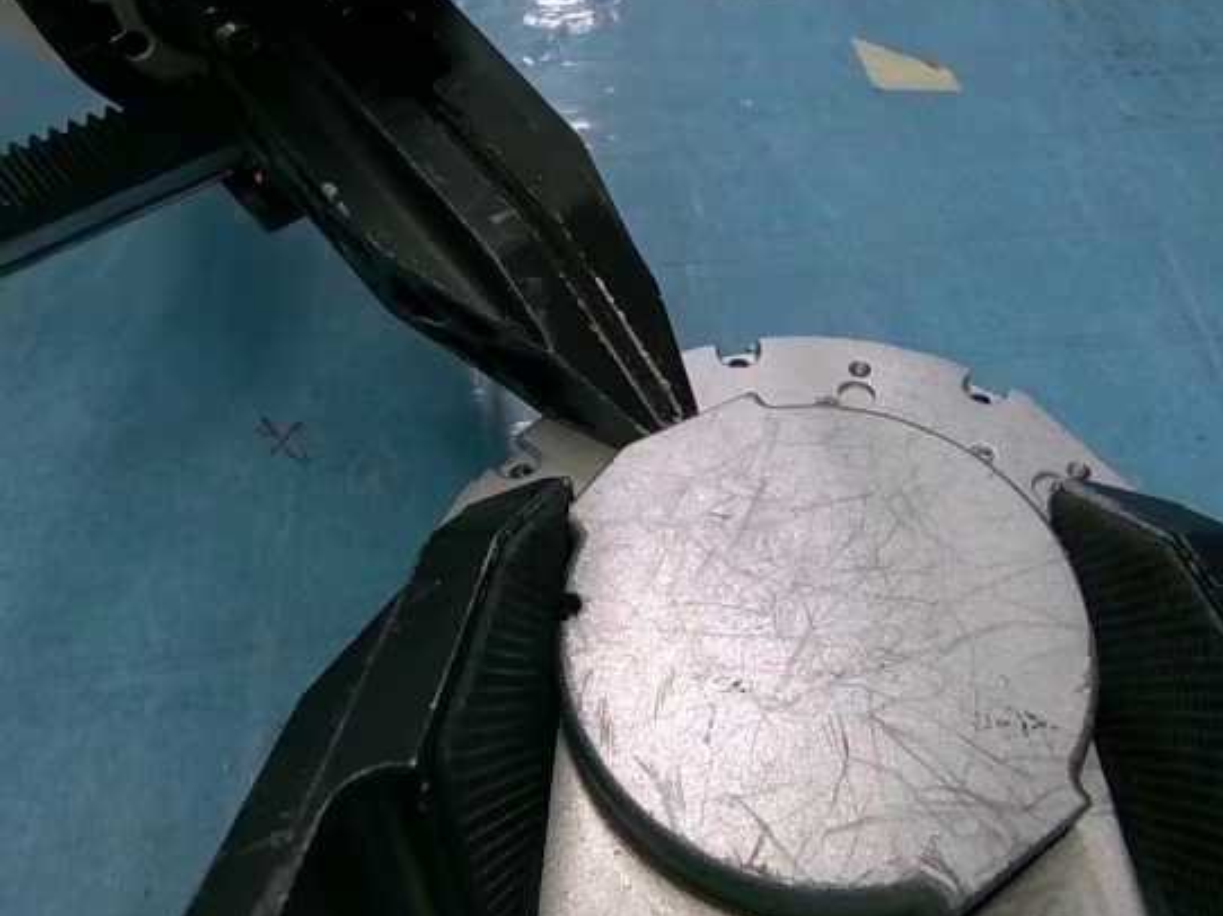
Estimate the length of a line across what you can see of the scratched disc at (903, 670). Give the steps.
True size ≈ 4.9 cm
Edge pixels: (562, 648), (1093, 683)
Size in pixels = sqrt((1093 - 562)^2 + (683 - 648)^2) = 532 px
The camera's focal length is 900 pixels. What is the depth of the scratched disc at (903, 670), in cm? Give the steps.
Depth = focal length * true size / size in pixels = 900 * 4.9 / 532 = 8.3 cm
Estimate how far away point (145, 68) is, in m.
0.11
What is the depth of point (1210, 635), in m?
0.07
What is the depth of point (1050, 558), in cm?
9.0
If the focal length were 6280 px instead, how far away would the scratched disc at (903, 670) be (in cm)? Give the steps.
Depth = focal length * true size / size in pixels = 6280 * 4.9 / 532 = 57.8 cm
